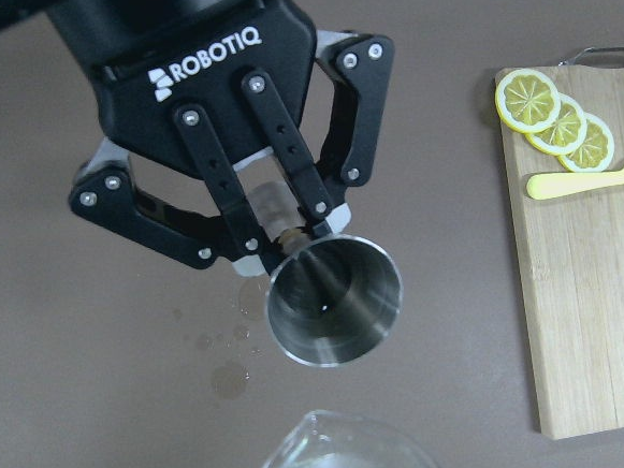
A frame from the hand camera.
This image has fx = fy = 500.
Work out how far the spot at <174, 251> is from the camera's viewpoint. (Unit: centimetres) 20.1 cm.
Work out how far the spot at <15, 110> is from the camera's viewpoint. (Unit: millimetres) 394 mm.
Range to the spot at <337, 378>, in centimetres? 42.1 cm.
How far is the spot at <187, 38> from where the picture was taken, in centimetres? 16.9 cm.
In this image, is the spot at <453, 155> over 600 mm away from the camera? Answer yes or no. No.
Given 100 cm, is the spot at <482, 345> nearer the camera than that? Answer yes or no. Yes.
